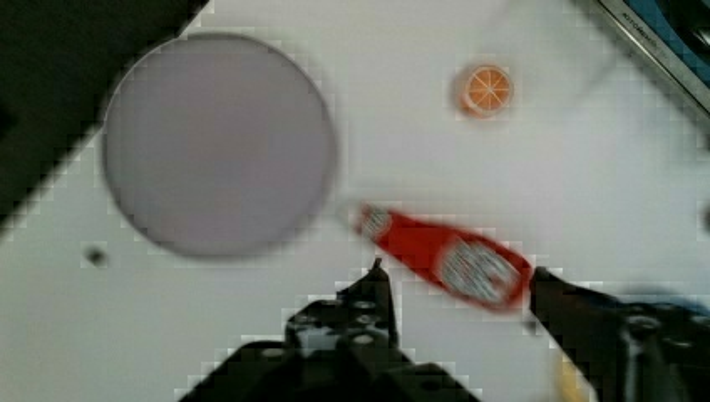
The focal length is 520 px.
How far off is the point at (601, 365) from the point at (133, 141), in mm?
473 mm
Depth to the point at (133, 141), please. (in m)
0.500 m
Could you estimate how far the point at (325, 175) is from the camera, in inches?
21.0 in
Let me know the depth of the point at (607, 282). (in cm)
54.5 cm
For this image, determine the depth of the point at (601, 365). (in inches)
5.3 in
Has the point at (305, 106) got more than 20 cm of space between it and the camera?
Yes
